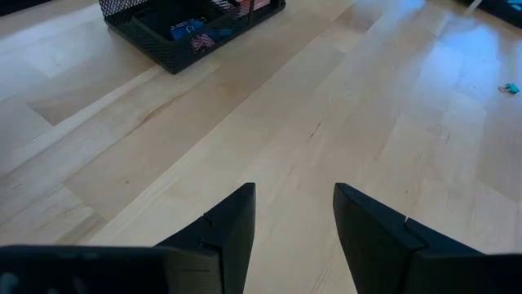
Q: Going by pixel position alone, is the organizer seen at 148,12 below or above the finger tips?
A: above
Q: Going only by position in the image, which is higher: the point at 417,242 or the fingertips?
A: the fingertips
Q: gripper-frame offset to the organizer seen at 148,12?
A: left 5.4 in; up 3.9 in; forward 8.8 in
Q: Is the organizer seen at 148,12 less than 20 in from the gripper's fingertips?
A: yep
